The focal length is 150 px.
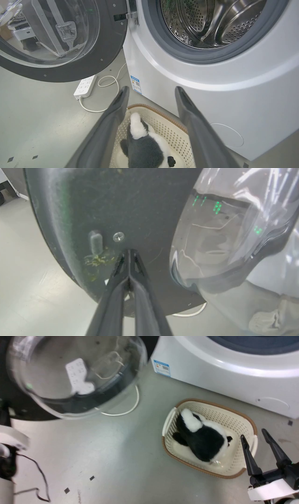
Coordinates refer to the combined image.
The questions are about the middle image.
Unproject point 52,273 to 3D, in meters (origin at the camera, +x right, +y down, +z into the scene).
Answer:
(-0.514, 0.118, 0.726)

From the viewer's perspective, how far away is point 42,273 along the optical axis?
73.1cm

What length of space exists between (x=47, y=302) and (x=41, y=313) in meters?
0.049

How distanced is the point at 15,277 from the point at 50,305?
0.327m

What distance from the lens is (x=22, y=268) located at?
2.452 feet

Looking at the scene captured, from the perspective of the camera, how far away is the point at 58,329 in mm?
547

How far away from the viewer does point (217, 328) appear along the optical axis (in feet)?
1.722

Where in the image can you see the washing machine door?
[122,187]

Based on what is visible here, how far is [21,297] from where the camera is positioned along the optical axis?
2.104ft

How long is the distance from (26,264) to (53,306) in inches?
13.95

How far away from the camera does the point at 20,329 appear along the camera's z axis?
550mm

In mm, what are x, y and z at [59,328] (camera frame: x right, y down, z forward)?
(-356, 305, 551)

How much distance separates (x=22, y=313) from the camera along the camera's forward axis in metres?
0.594

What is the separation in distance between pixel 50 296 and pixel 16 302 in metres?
0.175

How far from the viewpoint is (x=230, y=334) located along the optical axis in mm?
511
